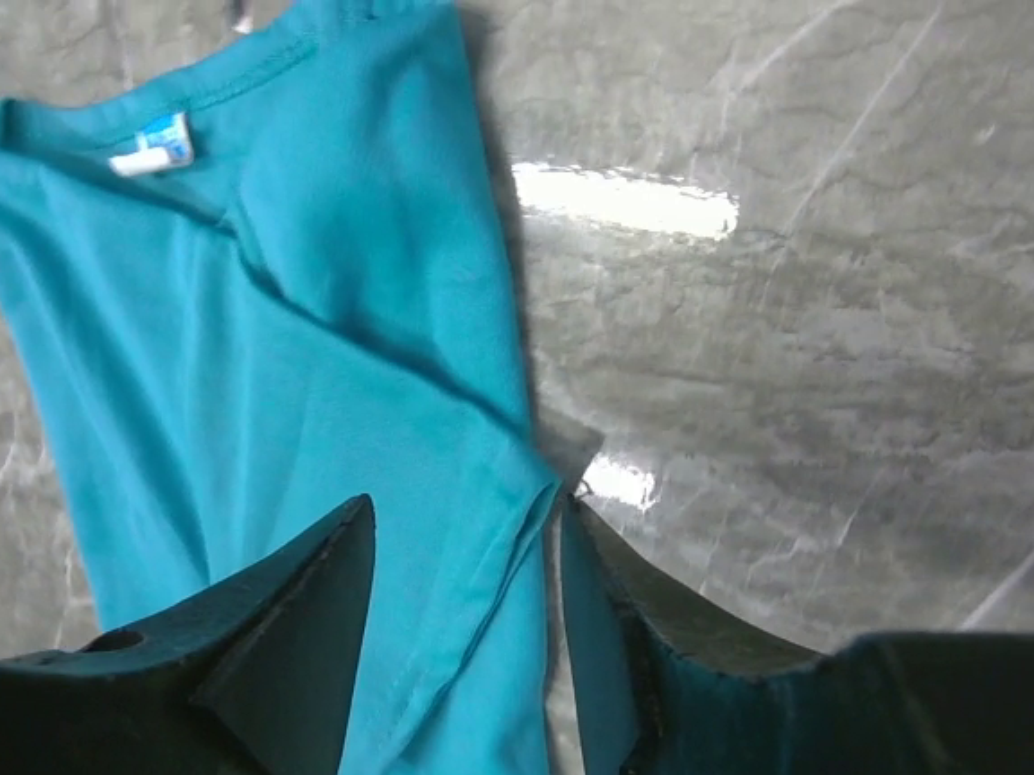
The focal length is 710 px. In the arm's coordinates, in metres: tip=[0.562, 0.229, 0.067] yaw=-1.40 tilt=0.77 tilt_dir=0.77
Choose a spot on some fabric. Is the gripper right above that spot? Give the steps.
Fabric: at (266, 332)
Going straight down, the gripper lands at: (538, 466)
Offset right in the picture: about -0.081 m
Offset up in the picture: about 0.030 m
Picture right, in the arm's axes = (cos(yaw), sin(yaw)) = (cos(-1.40), sin(-1.40)) = (0.170, -0.985)
Picture up, in the arm's axes = (-sin(yaw), cos(yaw)) = (0.985, 0.170)
Move = offset right * picture right + offset up * picture up = -0.081 * (0.170, -0.985) + 0.030 * (0.985, 0.170) = (0.016, 0.085) m
Target = tip + move = (0.562, 0.229) + (0.016, 0.085) = (0.578, 0.314) m
Length of the move = sqrt(0.016^2 + 0.085^2) = 0.086 m
Lined up (within 0.02 m)? 0.086 >= 0.02, so no
